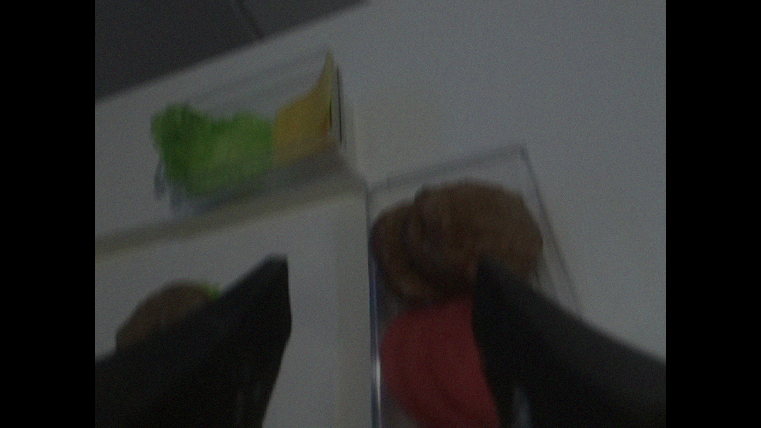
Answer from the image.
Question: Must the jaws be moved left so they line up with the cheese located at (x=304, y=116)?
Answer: yes

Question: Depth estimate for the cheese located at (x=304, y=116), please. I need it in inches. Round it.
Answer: 18 in

